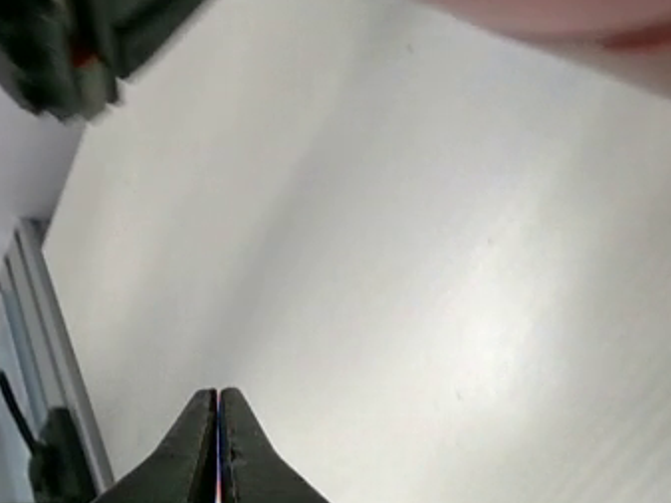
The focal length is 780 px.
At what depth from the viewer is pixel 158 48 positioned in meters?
0.207

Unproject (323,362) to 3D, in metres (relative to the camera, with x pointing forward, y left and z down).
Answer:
(0.315, 0.005, 0.045)

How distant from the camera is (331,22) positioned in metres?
0.339

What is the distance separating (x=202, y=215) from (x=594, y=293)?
23.1 centimetres

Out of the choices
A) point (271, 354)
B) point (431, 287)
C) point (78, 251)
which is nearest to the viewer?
point (431, 287)

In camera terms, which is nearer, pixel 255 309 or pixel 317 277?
pixel 317 277

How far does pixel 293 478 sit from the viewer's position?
0.100 m

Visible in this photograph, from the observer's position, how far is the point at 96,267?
512mm

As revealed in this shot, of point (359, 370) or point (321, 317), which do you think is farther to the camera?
point (321, 317)

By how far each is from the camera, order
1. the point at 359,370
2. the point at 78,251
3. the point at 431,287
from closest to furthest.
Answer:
the point at 431,287 < the point at 359,370 < the point at 78,251

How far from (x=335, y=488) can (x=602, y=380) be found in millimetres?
120

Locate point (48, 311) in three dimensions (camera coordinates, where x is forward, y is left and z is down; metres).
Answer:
(0.561, 0.214, 0.044)

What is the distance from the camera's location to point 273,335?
1.129 feet

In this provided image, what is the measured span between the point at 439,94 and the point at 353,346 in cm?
9.8

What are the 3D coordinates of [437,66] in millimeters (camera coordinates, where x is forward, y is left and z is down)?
(287, -35, -65)

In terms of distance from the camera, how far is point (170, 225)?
43.5 cm

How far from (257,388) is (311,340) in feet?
0.145

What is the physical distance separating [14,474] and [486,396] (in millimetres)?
457

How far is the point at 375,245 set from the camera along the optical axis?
30.1 centimetres

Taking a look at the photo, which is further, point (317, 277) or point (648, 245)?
point (317, 277)

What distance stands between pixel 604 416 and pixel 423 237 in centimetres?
9.0

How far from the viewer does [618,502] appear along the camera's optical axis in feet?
0.700

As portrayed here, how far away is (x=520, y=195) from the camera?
0.827 ft
